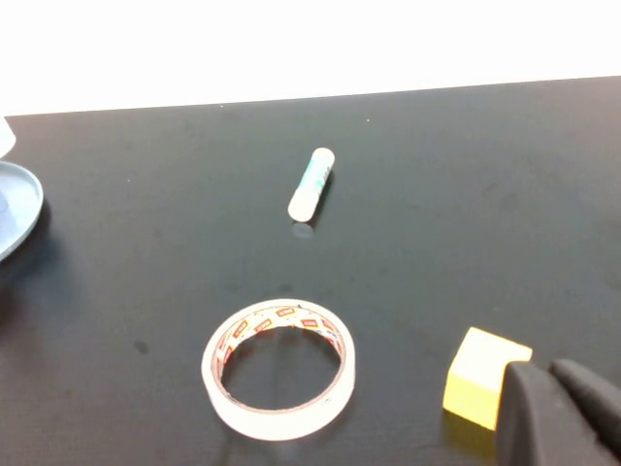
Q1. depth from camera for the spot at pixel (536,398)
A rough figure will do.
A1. 9 cm.

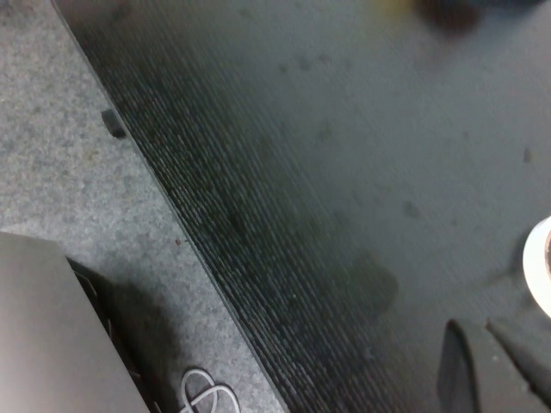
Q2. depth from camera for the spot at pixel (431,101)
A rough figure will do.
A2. 41 cm.

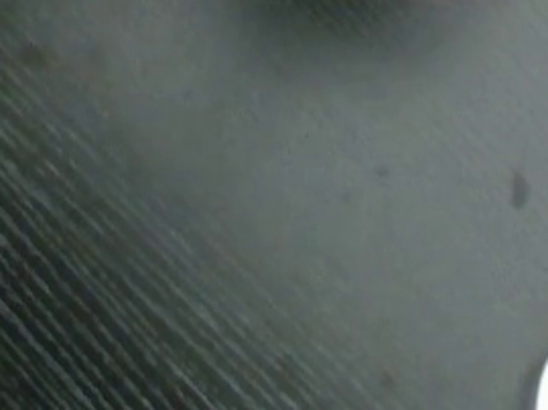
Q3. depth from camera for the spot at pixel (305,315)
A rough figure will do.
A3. 41 cm.

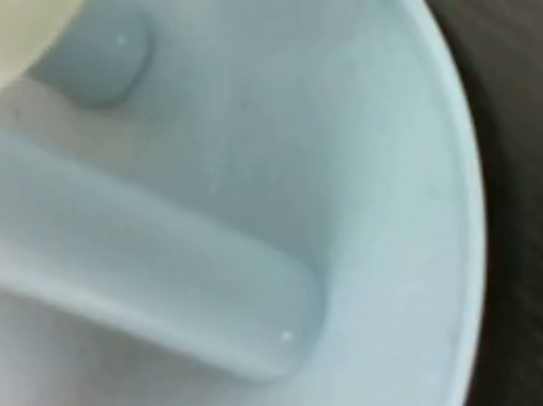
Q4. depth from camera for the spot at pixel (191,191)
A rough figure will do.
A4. 24 cm.

